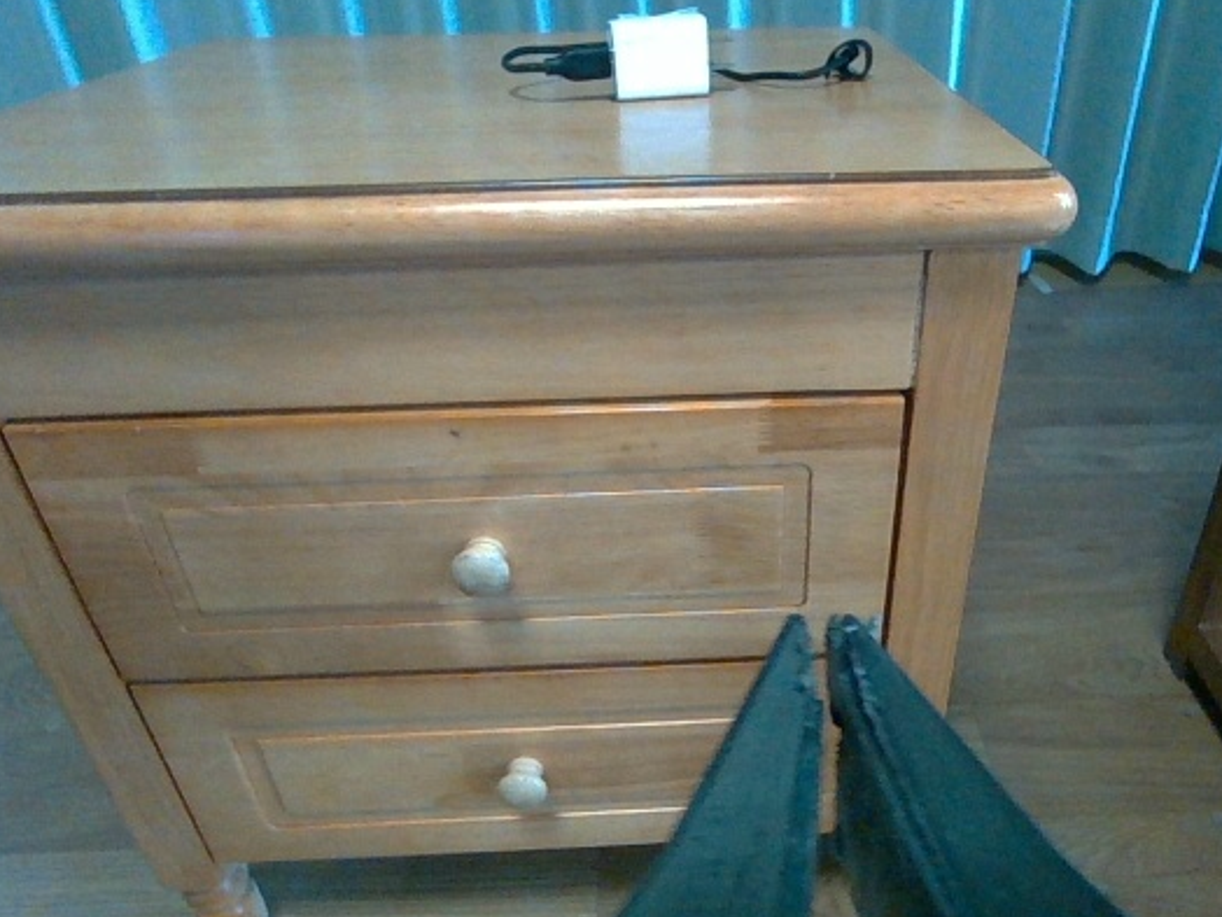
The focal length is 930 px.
> How long is the drawer at (234, 547) in reality? I need it in centimeters. Return JSON.
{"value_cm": 36.8}
> Guess how far the drawer at (234, 547) is from the lens. I need it in centimeters. Return JSON.
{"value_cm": 40.8}
